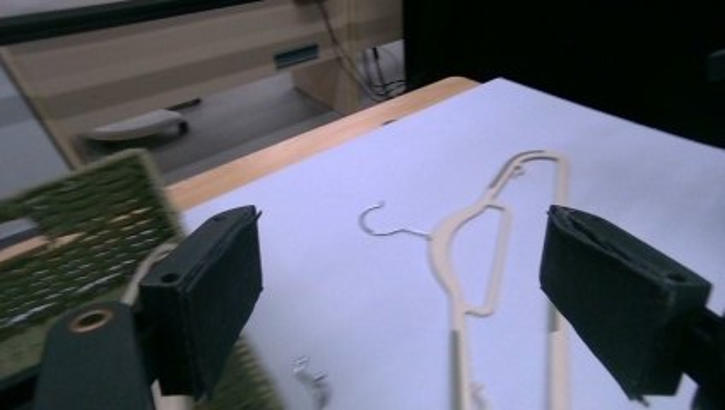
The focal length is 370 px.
**Question:** Give the 3D distance separating the spot at x=170, y=335 and the basket located at x=86, y=222. Roughly is fine.
**Answer:** Around 31 centimetres

**Question:** Give me the range from the camera to the spot at x=170, y=335. Roughly is fine.
**Answer:** Around 6 centimetres

**Question:** How far away does the basket located at x=86, y=222 sit from the point where this was shot? Roughly is fine.
**Answer:** Around 31 centimetres

**Question:** Please compare the spot at x=4, y=281 and the spot at x=662, y=388 and say which is nearer to the camera.
**Answer:** The spot at x=662, y=388

